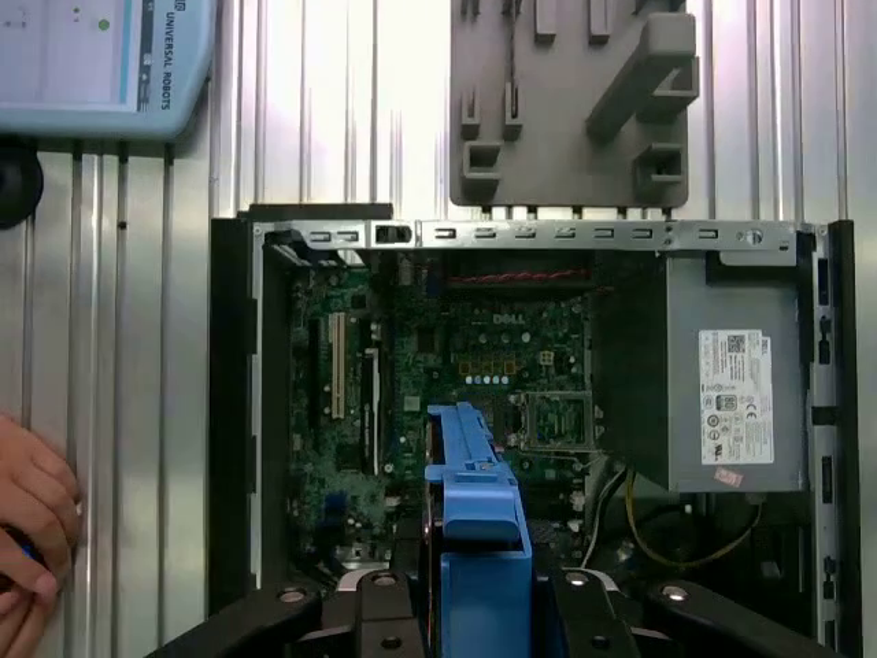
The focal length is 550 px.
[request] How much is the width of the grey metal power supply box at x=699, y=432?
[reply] about 14.8 centimeters
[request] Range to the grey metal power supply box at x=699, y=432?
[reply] about 31.4 centimeters
